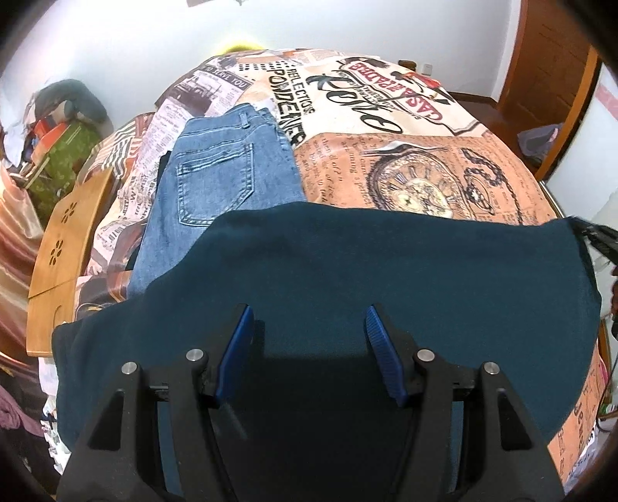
What's the camera depth reading for the surface at (328, 414) (mm)? Answer in JSON.
=> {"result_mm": 109}
What's the camera depth reading for the surface at (452, 255) (mm)? Answer in JSON.
=> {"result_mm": 151}
What's the camera depth reading for the surface at (296, 147) (mm)? Answer in JSON.
=> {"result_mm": 307}
What's the camera depth reading for the surface at (349, 197) (mm)? Answer in JSON.
=> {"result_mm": 219}
What's the camera depth reading for the surface at (447, 133) (mm)? Answer in JSON.
=> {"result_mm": 296}
